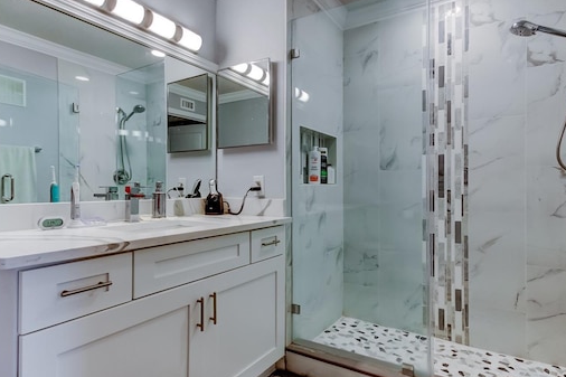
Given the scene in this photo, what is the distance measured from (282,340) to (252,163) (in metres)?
1.01

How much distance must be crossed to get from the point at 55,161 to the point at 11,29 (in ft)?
1.71

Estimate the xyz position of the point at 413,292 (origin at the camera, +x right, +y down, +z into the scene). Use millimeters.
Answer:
(746, 592, 1874)

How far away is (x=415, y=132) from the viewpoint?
186 centimetres

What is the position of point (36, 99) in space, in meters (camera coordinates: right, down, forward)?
(-0.98, -0.36, 1.31)

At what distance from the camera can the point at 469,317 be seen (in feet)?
6.86

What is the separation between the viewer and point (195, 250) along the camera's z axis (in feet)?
4.12

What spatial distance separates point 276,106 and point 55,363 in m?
1.51

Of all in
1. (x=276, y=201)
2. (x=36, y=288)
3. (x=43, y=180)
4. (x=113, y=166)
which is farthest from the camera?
(x=276, y=201)

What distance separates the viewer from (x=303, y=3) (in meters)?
2.02

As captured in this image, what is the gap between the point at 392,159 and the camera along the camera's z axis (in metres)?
2.01

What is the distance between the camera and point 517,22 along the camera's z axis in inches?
67.7

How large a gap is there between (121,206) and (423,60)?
5.82ft

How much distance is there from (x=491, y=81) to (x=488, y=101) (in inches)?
4.9

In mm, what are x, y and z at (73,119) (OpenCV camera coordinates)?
(-912, -304, 1428)

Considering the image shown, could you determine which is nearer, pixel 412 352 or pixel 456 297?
pixel 412 352

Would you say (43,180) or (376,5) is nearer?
(43,180)

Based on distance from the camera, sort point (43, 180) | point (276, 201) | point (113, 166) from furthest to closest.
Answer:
1. point (276, 201)
2. point (113, 166)
3. point (43, 180)

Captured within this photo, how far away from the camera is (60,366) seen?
88cm

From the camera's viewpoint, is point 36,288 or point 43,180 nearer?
point 36,288

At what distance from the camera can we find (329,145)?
7.39ft

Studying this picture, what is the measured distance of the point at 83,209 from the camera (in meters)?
1.46

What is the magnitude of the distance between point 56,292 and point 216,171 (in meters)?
1.34
